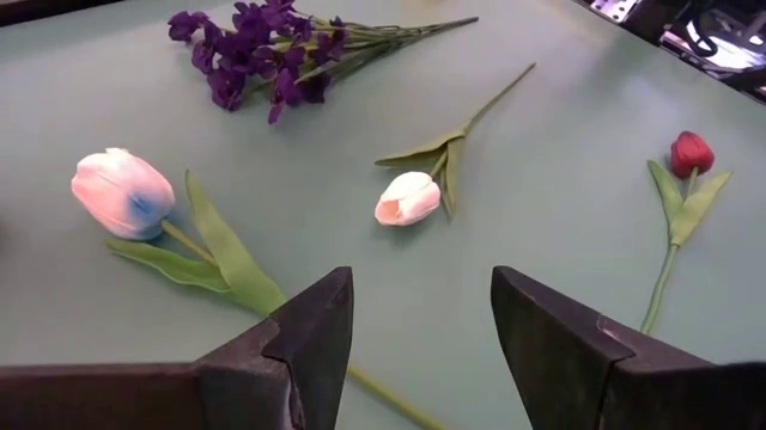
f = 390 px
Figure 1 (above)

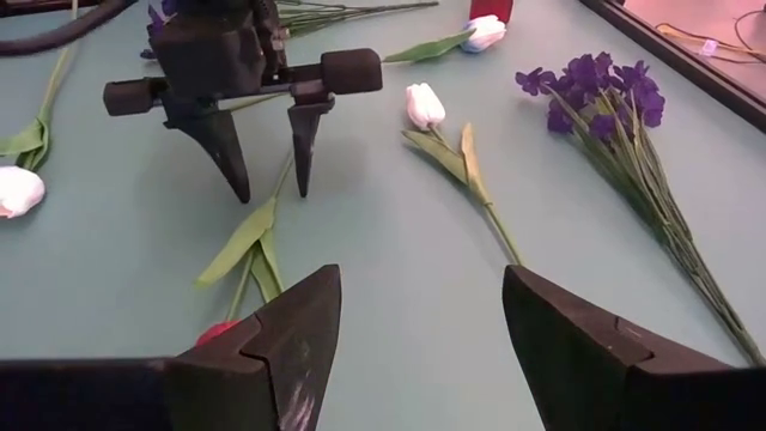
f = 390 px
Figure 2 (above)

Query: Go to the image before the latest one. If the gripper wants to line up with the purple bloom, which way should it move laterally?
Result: left
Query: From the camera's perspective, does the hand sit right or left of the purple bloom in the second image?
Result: left
